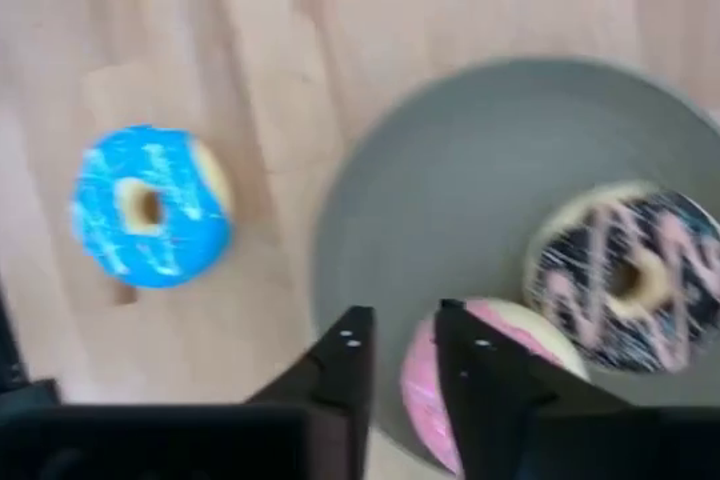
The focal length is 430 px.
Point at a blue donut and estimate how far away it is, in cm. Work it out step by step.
Position in the image: (142, 164)
Endpoints: (106, 136), (187, 280)
Apparent span = sqrt((187 - 106)**2 + (280 - 136)**2) = 165 px
Physical span ~ 8.1 cm
Depth = focal length * physical span / apparent span = 430 * 8.1 / 165 = 21.1 cm
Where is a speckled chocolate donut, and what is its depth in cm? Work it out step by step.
Position in the image: (631, 284)
Endpoints: (560, 211), (711, 341)
Apparent span = sqrt((711 - 560)**2 + (341 - 211)**2) = 199 px
Physical span ~ 8.5 cm
Depth = focal length * physical span / apparent span = 430 * 8.5 / 199 = 18.4 cm
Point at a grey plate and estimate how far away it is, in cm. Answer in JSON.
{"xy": [527, 131], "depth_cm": 19.9}
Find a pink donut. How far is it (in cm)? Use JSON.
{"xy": [522, 324], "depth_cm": 17.4}
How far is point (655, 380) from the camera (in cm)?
19.4
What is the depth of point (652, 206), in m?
0.173
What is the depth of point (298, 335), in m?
0.235
